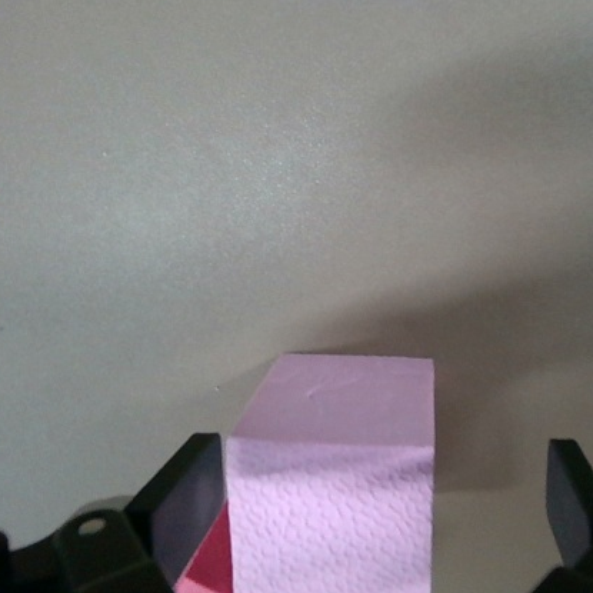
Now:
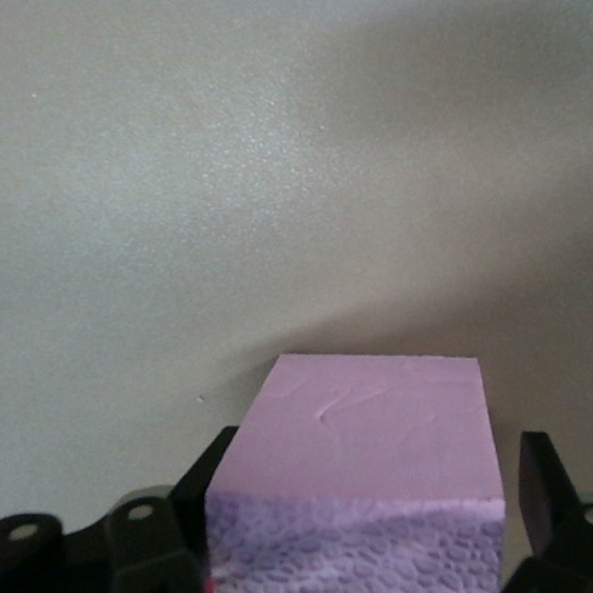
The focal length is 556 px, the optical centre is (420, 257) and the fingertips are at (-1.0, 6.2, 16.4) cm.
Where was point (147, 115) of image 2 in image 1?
[187, 170]
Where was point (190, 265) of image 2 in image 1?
[214, 283]
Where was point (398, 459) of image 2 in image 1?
[363, 421]
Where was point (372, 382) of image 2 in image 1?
[350, 373]
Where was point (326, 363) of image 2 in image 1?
[316, 360]
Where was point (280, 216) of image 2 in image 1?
[284, 247]
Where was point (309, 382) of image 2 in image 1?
[302, 373]
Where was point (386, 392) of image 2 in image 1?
[359, 380]
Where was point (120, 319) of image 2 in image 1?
[158, 323]
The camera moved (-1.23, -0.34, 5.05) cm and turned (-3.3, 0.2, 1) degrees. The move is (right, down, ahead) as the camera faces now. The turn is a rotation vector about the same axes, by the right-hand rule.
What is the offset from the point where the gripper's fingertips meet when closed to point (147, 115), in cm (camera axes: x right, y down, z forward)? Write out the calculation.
Match in image 1: (187, 170)
Lens distortion: small
Without the rotation = (187, 170) rotated by (3.3, -0.2, -1) degrees = (180, 141)
Shift in x = 180 − 147 = 33 px
Pixels from centre = 180 − 420 = -240 px
Depth = (focal length × move right − pixels from centre × move ahead) / shift = (556 × (-1.23) − (-240) × 5.05) / 33 = (-683.88 − (-1212)) / 33 = 528.12 / 33 = 16.0 cm
Right of the camera = (x − centre x) × depth / focal length = (147 − 420) × 16.0 / 556 = -7.9 cm
Down from the camera = (y − centre y) × depth / focal length = (115 − 257) × 16.0 / 556 = -4.1 cm
Offset = (right, down, depth) − fingertips = (-7.9, -4.1, 16.0) − (-1.0, 6.2, 16.4) = (-6.9, -10.3, -0.4) cm
Would the fingertips close on that exact spot? no
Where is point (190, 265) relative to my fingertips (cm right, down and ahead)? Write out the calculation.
Match in image 1: (214, 283)
Lens distortion: small
Without the rotation = (214, 283) rotated by (3.3, -0.2, -1) degrees = (212, 255)
Shift in x = 212 − 190 = 22 px
Pixels from centre = 212 − 420 = -208 px
Depth = (focal length × move right − pixels from centre × move ahead) / shift = (556 × (-1.23) − (-208) × 5.05) / 22 = (-683.88 − (-1050.4)) / 22 = 366.52 / 22 = 16.7 cm
Right of the camera = (x − centre x) × depth / focal length = (190 − 420) × 16.7 / 556 = -6.9 cm
Down from the camera = (y − centre y) × depth / focal length = (265 − 257) × 16.7 / 556 = 0.2 cm
Offset = (right, down, depth) − fingertips = (-6.9, 0.2, 16.7) − (-1.0, 6.2, 16.4) = (-5.9, -6.0, 0.3) cm
Would the fingertips close on that exact spot? no
